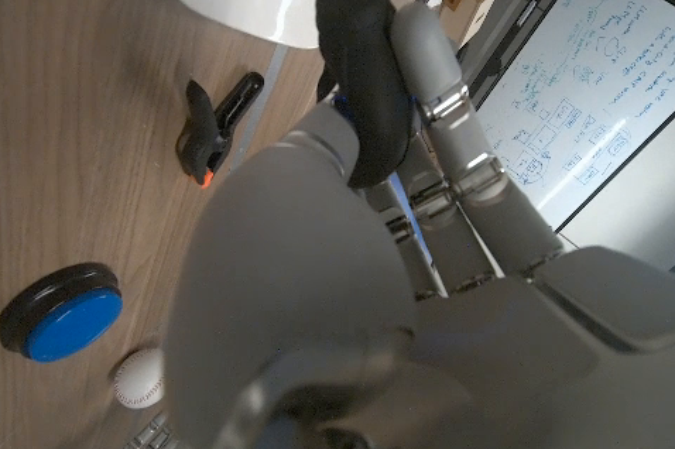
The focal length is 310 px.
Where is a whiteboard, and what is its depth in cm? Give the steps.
Position in the image: (620, 55)
Endpoints: (539, 25), (650, 136)
Size in pixels = √((650 − 539)² + (136 − 25)²) = 157 px
Physical size ≈ 75.9 cm
Distance from the camera = focal length × physical size ÷ size in pixels = 310 × 75.9 ÷ 157 = 149.9 cm
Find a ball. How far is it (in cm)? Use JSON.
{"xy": [140, 373], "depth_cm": 42.5}
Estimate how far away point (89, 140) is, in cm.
21.9
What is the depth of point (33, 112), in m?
0.183
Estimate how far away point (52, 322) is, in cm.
25.3
